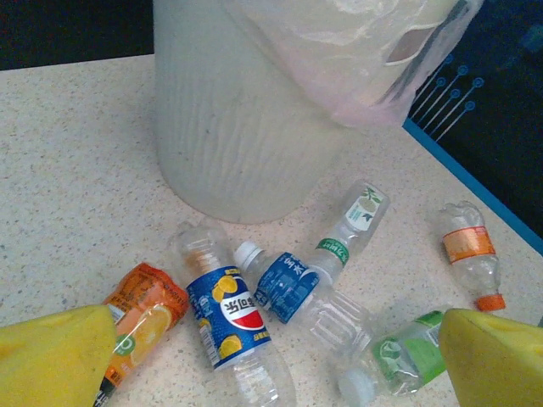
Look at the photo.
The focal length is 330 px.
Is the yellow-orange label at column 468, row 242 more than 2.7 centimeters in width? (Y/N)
Y
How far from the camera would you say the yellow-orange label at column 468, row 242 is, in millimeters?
Its depth is about 459 millimeters.
